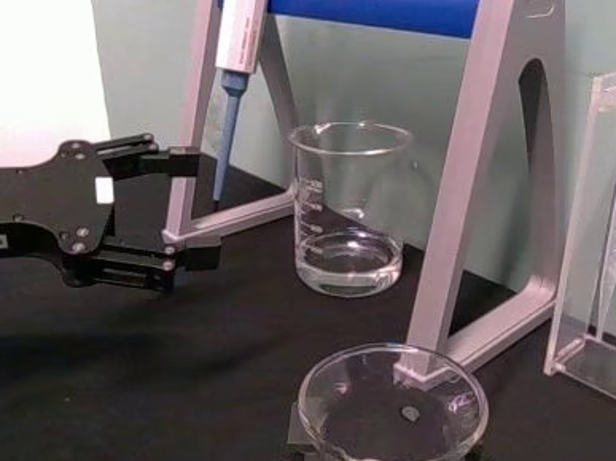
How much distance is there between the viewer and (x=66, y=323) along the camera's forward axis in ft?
1.48

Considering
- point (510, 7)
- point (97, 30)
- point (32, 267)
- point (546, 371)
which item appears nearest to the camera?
point (510, 7)

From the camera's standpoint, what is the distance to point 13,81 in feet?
3.20

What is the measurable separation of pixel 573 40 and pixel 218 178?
268 mm

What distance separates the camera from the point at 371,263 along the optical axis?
47.6 cm

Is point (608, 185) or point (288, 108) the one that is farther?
point (288, 108)

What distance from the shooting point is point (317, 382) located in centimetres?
15.7

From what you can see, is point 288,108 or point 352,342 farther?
point 288,108

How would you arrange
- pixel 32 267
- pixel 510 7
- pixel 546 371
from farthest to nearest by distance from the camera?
pixel 32 267 → pixel 546 371 → pixel 510 7

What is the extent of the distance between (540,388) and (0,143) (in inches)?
35.71

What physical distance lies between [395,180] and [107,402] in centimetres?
24.0

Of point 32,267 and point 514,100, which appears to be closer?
point 514,100

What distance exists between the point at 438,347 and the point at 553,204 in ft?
0.42

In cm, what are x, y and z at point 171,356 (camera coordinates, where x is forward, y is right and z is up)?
(41.3, -8.8, -8.2)

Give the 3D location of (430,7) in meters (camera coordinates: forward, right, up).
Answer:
(0.350, 0.070, 0.127)

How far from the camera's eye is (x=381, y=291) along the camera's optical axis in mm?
486

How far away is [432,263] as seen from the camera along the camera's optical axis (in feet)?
1.16

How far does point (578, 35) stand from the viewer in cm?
39.1

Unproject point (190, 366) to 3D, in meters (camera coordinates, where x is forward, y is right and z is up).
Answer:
(0.402, -0.073, -0.086)

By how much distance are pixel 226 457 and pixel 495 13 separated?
0.880ft

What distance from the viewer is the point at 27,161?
3.377 ft

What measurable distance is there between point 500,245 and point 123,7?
0.67 meters

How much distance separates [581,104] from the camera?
40.3cm
